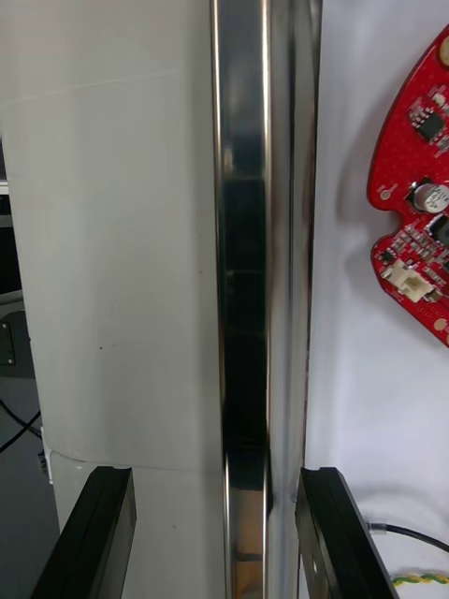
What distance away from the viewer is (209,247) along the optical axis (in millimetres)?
110

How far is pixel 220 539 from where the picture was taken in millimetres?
140

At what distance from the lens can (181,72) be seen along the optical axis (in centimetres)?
9.8

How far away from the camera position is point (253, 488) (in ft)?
0.307

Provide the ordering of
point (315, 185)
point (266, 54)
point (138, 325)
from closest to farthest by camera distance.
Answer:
point (266, 54) → point (315, 185) → point (138, 325)

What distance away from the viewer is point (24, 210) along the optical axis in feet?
0.386

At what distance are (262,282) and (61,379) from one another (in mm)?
89

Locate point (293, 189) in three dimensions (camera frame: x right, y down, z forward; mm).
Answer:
(18, -26, 87)

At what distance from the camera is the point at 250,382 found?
0.086 m

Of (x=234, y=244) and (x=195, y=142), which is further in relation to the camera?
(x=195, y=142)

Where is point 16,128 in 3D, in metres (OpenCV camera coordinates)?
(-0.061, -0.052, 0.111)

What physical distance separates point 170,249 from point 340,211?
0.164 ft

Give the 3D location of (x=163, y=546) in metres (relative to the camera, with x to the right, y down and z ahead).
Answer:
(-0.021, 0.098, 0.145)

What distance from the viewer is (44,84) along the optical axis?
105 millimetres

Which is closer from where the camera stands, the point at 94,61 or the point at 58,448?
the point at 94,61

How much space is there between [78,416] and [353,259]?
0.356 feet

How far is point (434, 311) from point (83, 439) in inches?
4.89

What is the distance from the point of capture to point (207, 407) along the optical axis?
12.5cm

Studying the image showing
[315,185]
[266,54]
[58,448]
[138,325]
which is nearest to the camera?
[266,54]

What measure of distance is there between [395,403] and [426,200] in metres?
0.064

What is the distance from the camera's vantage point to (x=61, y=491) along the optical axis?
147mm

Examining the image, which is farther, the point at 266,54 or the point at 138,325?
the point at 138,325
